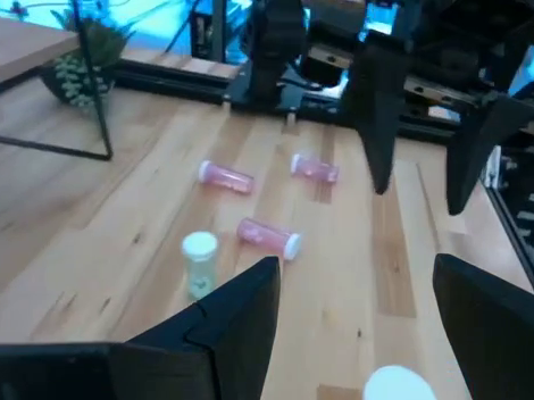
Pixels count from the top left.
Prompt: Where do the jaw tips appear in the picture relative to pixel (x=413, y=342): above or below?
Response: above

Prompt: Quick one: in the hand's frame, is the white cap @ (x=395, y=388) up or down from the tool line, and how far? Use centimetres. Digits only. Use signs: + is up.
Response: -12

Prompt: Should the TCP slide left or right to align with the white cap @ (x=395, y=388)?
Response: right

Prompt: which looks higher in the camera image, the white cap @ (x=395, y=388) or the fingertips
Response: the fingertips

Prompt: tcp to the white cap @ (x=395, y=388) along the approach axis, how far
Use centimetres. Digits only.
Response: 7

